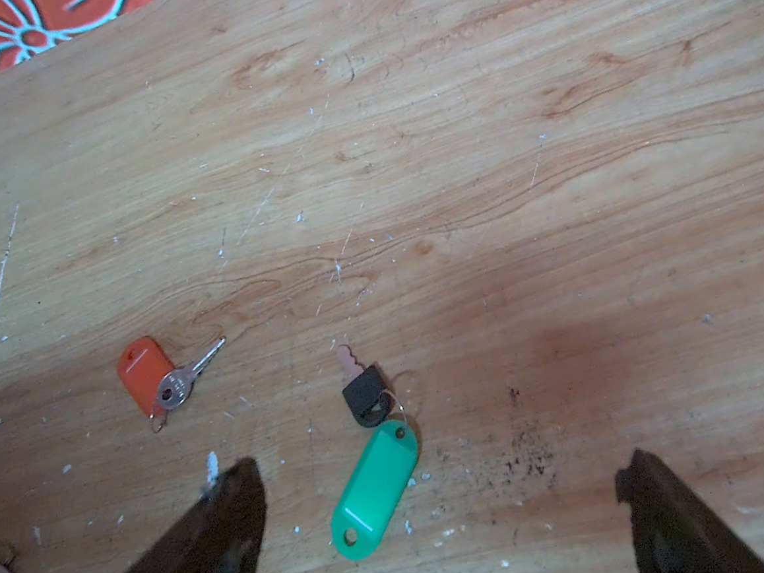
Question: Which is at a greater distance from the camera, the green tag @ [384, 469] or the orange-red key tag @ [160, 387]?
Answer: The orange-red key tag

